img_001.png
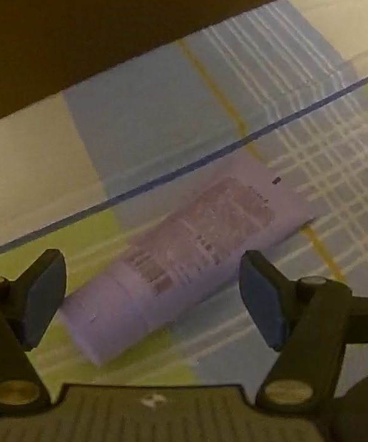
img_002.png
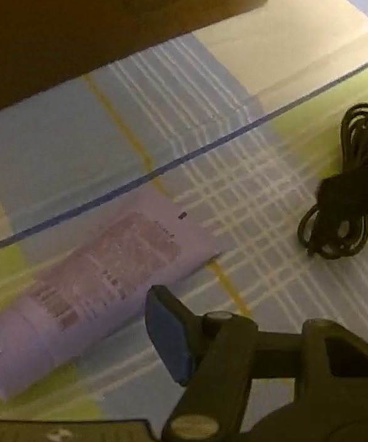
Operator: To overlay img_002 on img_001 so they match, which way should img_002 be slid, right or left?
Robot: right
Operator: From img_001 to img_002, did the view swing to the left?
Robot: no
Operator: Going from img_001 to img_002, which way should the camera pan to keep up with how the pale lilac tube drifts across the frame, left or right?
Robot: left
